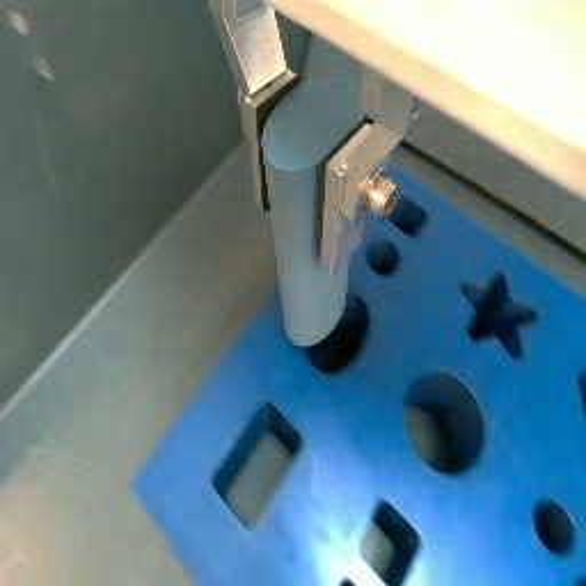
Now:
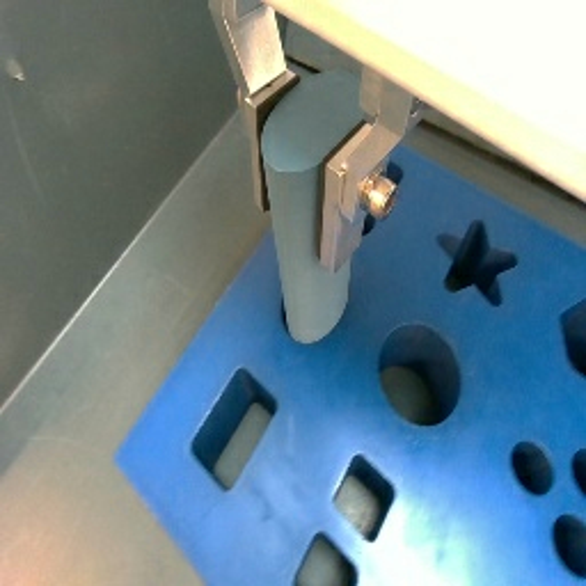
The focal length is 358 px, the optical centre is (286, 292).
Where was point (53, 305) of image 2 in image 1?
[61, 312]
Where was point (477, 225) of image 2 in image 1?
[498, 277]
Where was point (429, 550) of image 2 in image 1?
out of view
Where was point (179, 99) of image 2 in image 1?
[201, 113]
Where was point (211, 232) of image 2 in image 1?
[226, 251]
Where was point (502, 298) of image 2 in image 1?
[523, 352]
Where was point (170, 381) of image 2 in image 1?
[190, 407]
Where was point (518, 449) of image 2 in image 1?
[539, 507]
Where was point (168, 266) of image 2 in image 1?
[181, 282]
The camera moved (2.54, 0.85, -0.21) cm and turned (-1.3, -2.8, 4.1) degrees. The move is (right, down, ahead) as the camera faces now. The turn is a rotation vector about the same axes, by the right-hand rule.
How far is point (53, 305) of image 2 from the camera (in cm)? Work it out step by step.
In image 1: (61, 312)
Lens distortion: small
Without the rotation = (61, 312) rotated by (1.3, 2.8, -4.1) degrees = (87, 318)
Parallax in x = 87 - 53 = 34 px
Pixels from centre = 87 - 286 = -199 px
Depth = (focal length × move right - pixels from centre × move ahead) / parallax = (358 × 2.54 - (-199) × (-0.21)) / 34 = (909.32 - 41.79) / 34 = 867.53 / 34 = 25.5 cm
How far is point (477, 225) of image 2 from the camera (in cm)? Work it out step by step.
In image 1: (498, 277)
Lens distortion: small, but non-square pixels can throw off triangulation
Depth by eye ≈ 22.0 cm
